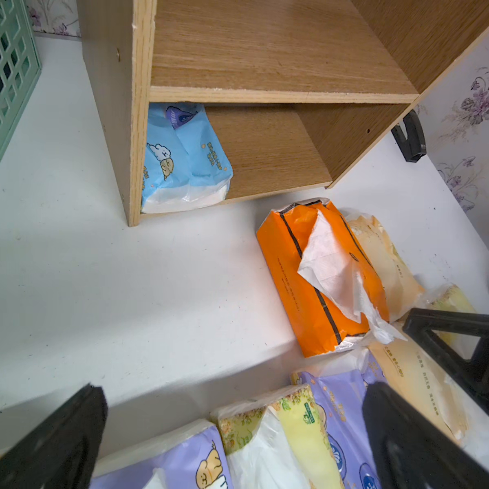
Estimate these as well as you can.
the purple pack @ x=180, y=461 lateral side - left
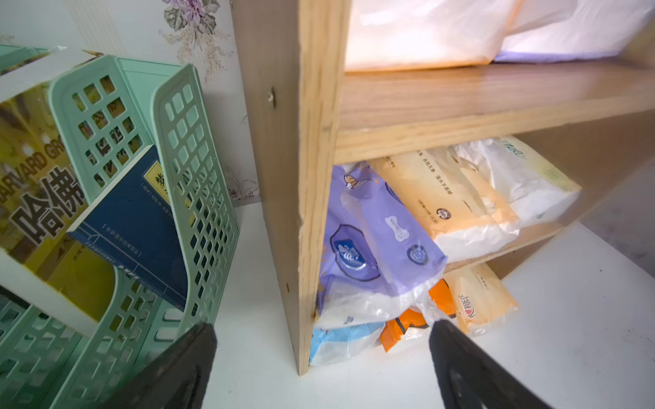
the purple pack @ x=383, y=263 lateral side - right
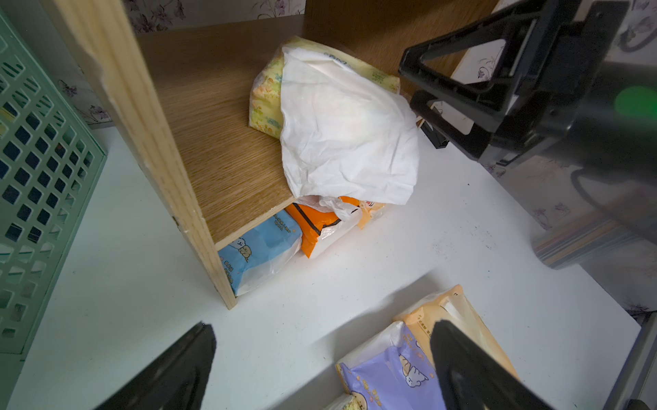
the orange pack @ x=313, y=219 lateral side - left
